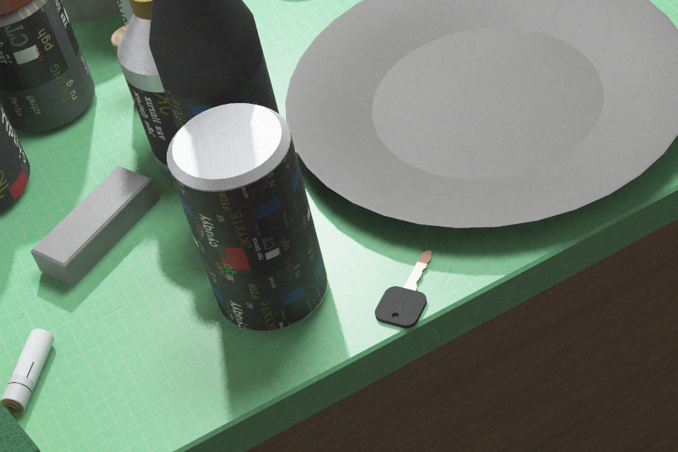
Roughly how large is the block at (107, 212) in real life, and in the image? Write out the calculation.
Real size ~ 8.6 cm
Opposite edges: (47, 273), (144, 176)
Apparent size = sqrt((144 - 47)**2 + (273 - 176)**2) = 137 px
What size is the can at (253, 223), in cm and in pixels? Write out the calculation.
Real size ~ 13.2 cm
Opposite edges: (215, 107), (288, 326)
Apparent size = sqrt((288 - 215)**2 + (326 - 107)**2) = 231 px
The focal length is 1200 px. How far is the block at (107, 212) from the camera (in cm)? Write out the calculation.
Depth = focal length * real size / apparent size = 1200 * 8.6 / 137 = 75.3 cm
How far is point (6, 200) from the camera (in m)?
0.786
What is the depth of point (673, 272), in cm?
187.5
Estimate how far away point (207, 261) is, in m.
0.657
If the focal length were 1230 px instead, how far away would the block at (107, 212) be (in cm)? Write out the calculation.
Depth = focal length * real size / apparent size = 1230 * 8.6 / 137 = 77.2 cm
